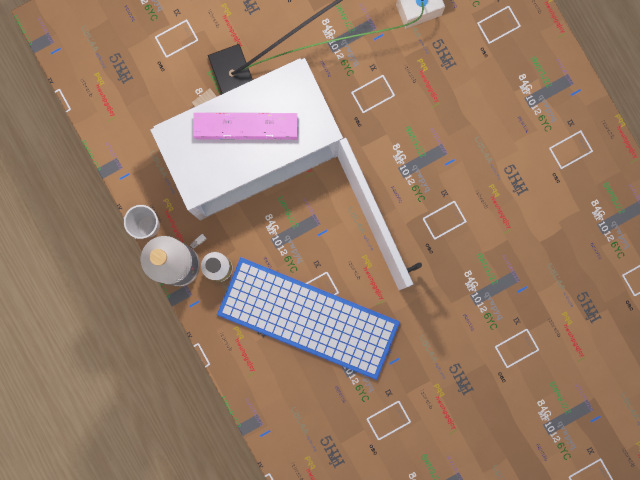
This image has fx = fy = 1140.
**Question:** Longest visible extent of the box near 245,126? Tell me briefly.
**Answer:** I'd say 0.20 meters.

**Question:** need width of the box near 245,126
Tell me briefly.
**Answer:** It measures about 0.05 meters.

